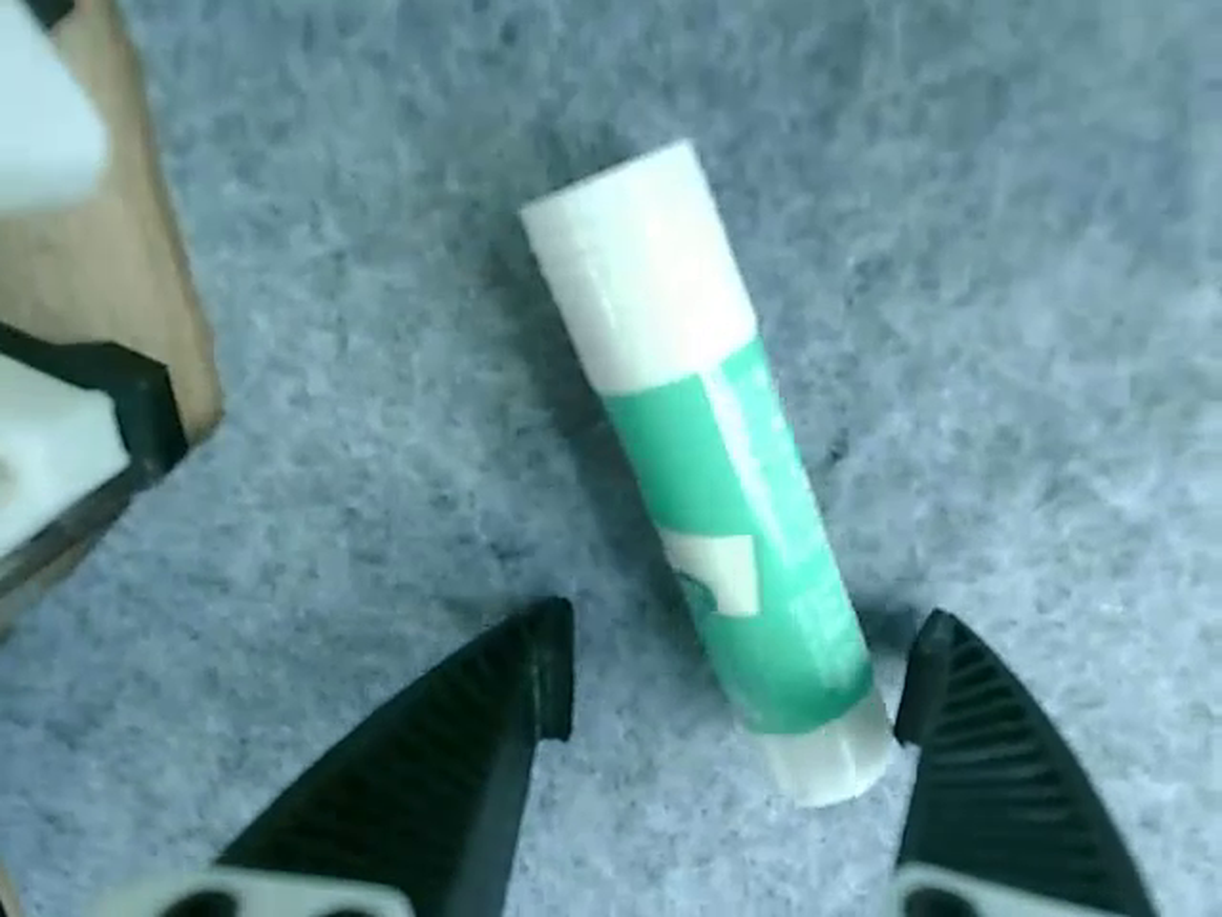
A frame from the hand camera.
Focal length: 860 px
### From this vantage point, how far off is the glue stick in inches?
3.8 inches.

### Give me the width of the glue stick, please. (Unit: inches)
0.7 inches.

